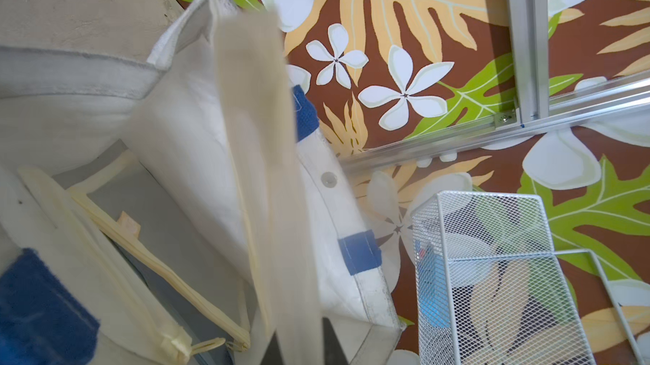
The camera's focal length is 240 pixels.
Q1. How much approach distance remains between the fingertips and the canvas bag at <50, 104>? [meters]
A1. 0.037 m

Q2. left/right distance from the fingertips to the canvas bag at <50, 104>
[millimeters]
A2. left 102 mm

